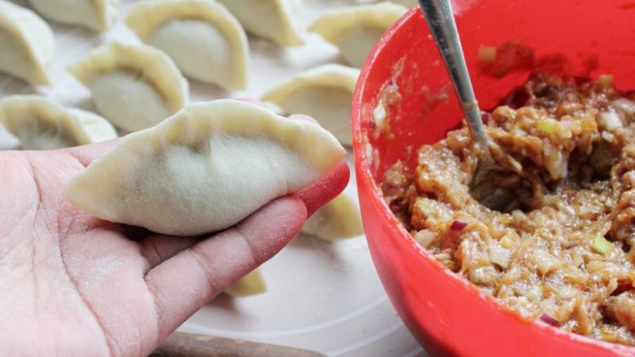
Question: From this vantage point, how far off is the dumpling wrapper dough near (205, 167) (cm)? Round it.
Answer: It's 35 cm away.

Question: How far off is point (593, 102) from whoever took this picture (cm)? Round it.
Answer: It's about 37 cm away.

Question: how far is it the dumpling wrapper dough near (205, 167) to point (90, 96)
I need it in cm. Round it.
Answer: About 15 cm apart.

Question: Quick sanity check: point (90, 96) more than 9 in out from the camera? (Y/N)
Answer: Y.

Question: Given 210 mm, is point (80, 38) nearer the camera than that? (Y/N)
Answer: N.

